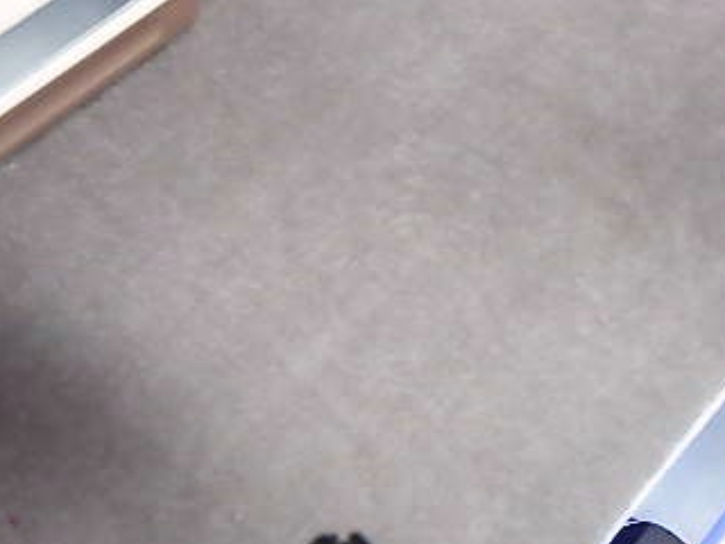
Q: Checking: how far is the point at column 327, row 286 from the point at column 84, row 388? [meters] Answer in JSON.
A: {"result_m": 0.091}
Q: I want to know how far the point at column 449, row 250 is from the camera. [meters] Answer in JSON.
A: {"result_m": 0.377}
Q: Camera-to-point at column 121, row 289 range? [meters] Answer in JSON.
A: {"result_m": 0.356}
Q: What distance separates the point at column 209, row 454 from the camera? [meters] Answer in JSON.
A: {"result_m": 0.335}
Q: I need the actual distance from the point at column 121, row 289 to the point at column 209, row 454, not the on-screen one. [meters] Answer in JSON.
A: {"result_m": 0.067}
